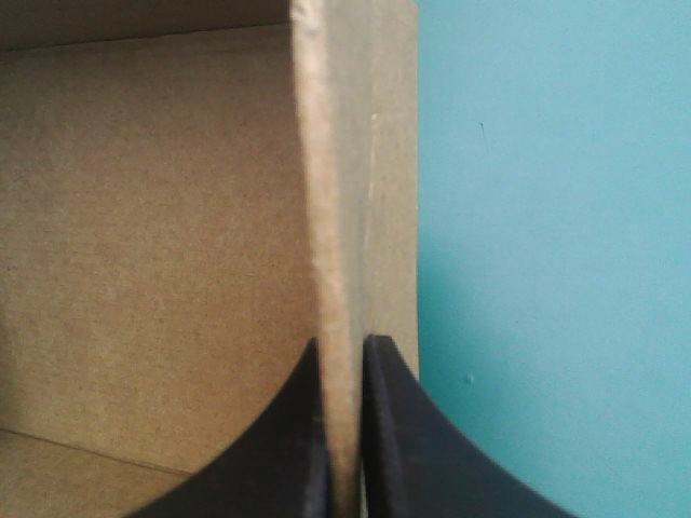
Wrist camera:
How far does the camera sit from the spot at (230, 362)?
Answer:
0.184 metres
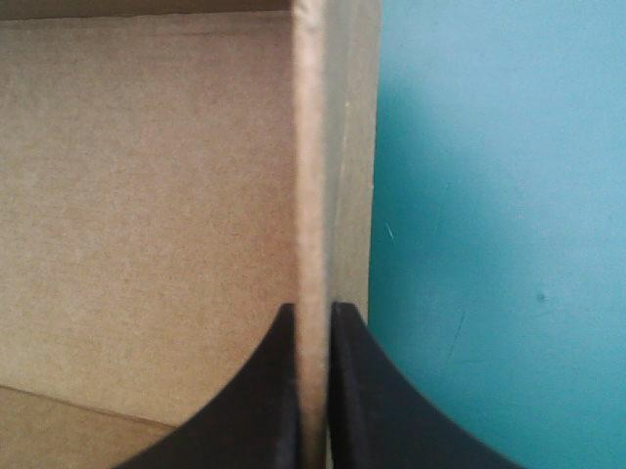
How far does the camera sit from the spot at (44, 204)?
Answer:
0.193 metres
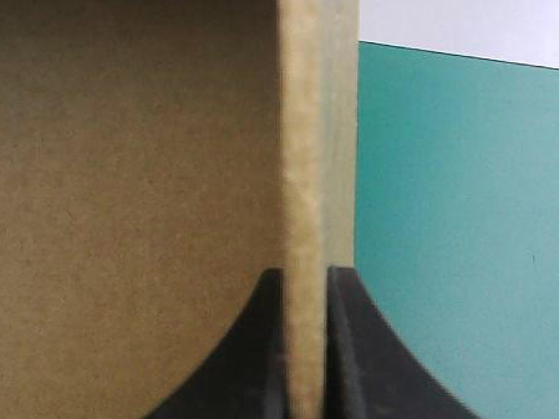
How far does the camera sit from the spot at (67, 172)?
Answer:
0.186 metres
